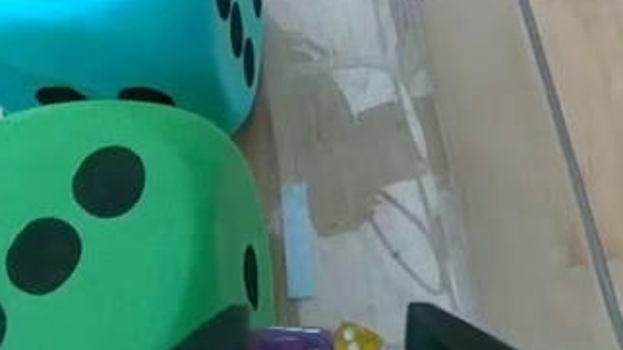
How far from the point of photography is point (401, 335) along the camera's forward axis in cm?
19.8

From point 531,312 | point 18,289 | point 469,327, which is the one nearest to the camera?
point 469,327

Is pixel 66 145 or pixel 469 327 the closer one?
pixel 469 327

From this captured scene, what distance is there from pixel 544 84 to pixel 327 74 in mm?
78

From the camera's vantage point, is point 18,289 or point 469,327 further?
point 18,289

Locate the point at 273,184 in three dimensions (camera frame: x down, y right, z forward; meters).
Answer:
(0.004, -0.014, 0.224)

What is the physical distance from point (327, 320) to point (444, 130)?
3.12 inches

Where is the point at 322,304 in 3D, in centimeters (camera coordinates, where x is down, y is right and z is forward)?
(4.3, 0.3, 20.4)

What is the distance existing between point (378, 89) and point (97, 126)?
121 millimetres

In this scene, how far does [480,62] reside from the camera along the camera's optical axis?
0.778ft

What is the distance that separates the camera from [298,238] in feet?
0.70

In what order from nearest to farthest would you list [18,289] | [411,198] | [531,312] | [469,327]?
[469,327] < [18,289] < [531,312] < [411,198]

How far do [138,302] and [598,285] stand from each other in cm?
14.6

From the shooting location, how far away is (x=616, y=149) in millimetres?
217

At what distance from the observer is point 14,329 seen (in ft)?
0.41

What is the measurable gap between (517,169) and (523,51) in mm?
48

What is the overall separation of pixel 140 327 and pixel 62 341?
0.055 ft

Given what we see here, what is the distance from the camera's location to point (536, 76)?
23.2 cm

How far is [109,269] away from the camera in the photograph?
0.13m

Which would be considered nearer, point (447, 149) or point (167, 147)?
point (167, 147)

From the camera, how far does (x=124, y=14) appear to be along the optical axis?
160 millimetres

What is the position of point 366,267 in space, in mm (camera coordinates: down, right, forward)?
(31, 18, 209)

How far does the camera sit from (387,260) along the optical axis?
0.21 m
